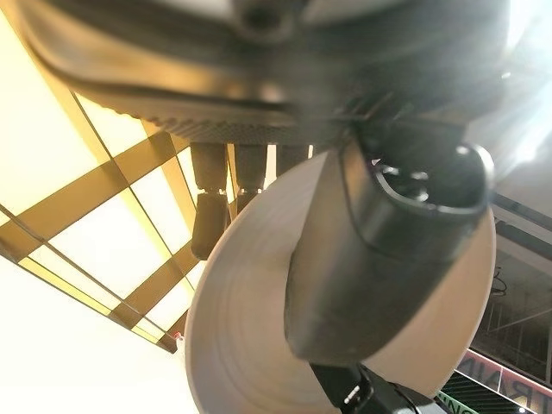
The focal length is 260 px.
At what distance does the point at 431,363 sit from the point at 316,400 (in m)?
0.08

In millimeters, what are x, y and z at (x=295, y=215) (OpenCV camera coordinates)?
(3, -1, 99)

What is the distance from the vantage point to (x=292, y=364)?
0.14m

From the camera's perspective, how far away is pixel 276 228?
0.321 feet

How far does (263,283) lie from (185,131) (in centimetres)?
6.5

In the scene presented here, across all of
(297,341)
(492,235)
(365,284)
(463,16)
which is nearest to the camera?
(463,16)

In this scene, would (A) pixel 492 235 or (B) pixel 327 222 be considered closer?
(B) pixel 327 222

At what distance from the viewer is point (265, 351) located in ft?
0.42

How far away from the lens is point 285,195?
9.2 cm

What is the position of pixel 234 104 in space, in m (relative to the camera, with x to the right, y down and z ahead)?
(-0.012, -0.025, 0.057)

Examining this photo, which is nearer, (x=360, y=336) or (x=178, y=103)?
(x=178, y=103)

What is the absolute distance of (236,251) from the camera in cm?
9.2

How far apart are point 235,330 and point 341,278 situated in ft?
0.22

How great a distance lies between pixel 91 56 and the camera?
0.05m

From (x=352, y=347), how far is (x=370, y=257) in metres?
0.04

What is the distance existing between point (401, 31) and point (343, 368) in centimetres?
15.2

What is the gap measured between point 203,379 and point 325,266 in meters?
0.07

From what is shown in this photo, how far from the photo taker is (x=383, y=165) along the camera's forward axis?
5.9cm

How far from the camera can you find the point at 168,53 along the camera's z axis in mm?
48

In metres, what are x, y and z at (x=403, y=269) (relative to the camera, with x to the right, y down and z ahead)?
(0.027, 0.012, 0.061)

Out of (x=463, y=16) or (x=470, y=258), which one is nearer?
(x=463, y=16)

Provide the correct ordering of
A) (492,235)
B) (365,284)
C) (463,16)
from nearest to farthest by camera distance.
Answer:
(463,16) → (365,284) → (492,235)

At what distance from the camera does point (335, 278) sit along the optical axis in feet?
0.22
